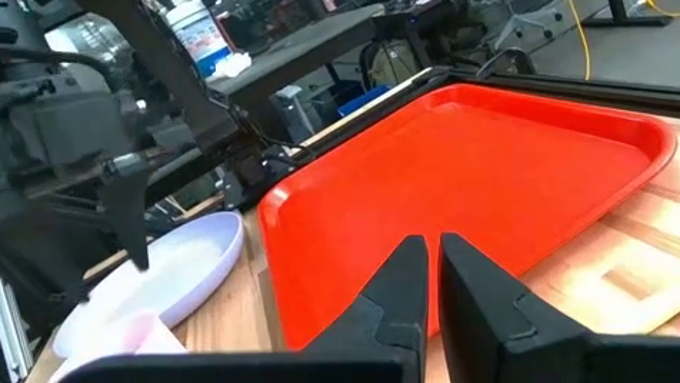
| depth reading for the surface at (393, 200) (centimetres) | 52.7 |
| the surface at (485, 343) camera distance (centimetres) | 6.5 |
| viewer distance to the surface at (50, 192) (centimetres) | 32.0 |
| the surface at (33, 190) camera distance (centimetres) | 31.2 |
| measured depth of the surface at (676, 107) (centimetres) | 39.2 |
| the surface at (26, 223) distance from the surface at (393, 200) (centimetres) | 33.7 |
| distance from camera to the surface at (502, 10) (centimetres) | 427.9 |
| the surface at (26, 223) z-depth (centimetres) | 30.9 |
